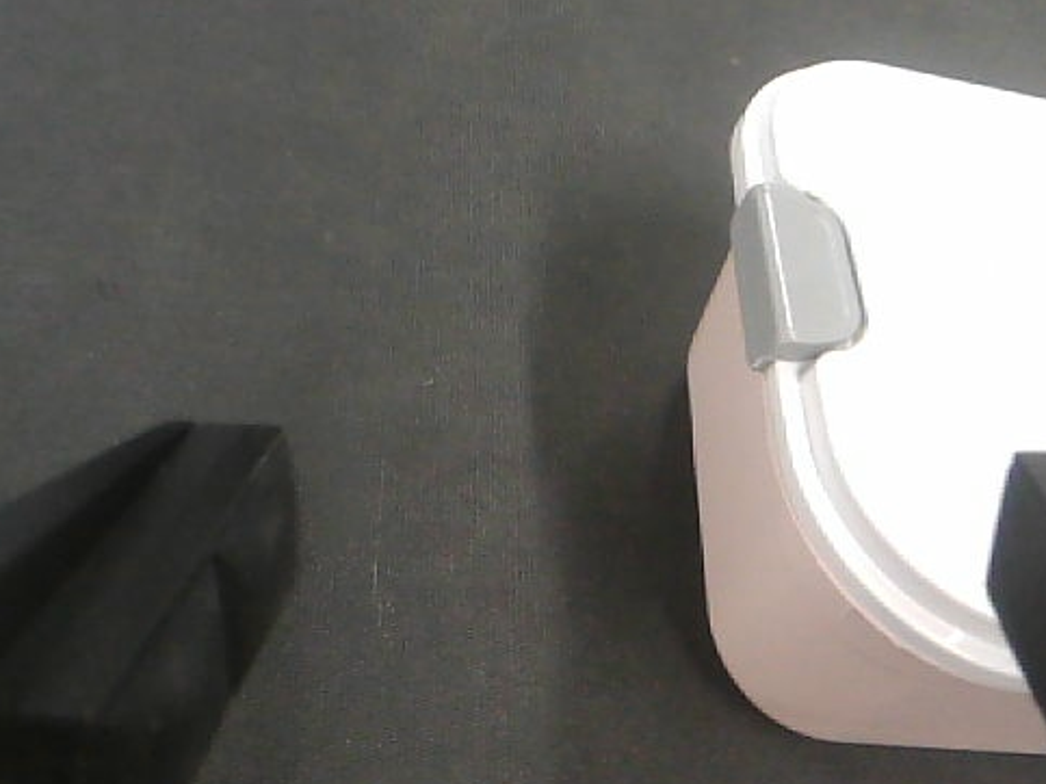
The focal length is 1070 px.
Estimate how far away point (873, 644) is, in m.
0.289
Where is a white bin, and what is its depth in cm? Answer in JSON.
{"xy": [934, 221], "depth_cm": 35.4}
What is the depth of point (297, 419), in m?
0.443
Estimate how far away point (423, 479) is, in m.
0.439
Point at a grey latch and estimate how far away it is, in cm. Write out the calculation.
Pixel: (795, 273)
Opposite edges: (737, 281), (850, 260)
Apparent size = √((850 - 737)² + (281 - 260)²) = 115 px
True size ≈ 3.6 cm
Distance = focal length · true size / apparent size = 1070 · 3.6 / 115 = 33.5 cm
